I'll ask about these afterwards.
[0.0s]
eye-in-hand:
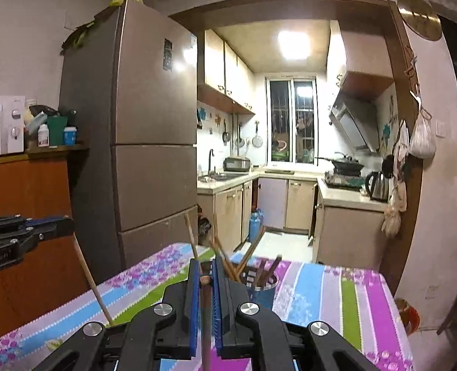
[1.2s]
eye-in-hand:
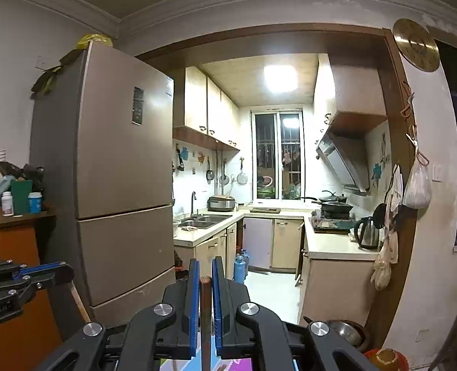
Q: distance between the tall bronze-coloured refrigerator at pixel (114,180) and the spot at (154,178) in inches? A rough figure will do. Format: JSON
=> {"answer_in": 9}
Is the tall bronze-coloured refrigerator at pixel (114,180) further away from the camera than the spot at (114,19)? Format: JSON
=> {"answer": false}
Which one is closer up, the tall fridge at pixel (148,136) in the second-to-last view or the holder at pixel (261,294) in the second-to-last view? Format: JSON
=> {"answer": "holder"}
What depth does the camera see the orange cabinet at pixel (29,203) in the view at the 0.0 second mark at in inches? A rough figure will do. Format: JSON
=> {"answer_in": 25}
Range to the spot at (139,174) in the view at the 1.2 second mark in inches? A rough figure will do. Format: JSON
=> {"answer_in": 37}
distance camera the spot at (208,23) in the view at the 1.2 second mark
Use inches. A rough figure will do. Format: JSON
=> {"answer_in": 47}
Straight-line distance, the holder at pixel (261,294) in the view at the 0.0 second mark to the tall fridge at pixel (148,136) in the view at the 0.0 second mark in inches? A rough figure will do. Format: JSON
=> {"answer_in": 32}
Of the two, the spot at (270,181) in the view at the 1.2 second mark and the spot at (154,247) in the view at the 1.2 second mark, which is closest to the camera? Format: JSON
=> {"answer": "spot at (154,247) in the view at the 1.2 second mark"}
